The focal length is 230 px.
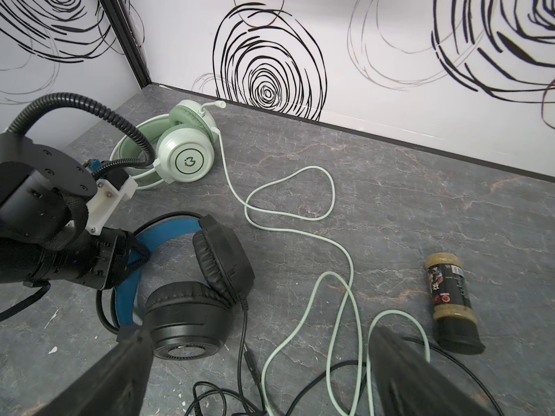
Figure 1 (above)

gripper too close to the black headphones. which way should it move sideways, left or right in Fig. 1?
right
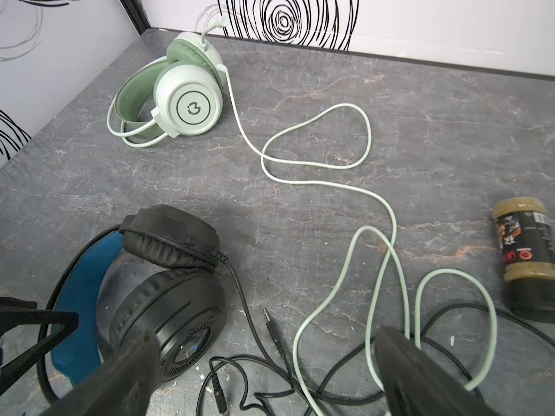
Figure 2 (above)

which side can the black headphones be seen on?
left
